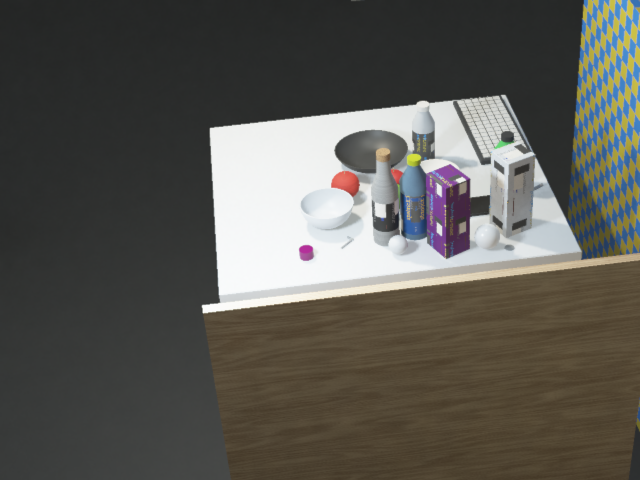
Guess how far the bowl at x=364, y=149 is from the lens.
about 2.88 metres
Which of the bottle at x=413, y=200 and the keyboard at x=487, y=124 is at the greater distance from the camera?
the keyboard
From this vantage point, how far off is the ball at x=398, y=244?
about 2.51 metres
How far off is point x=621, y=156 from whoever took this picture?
about 2.79 metres
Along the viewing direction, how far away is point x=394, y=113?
about 3.03 metres
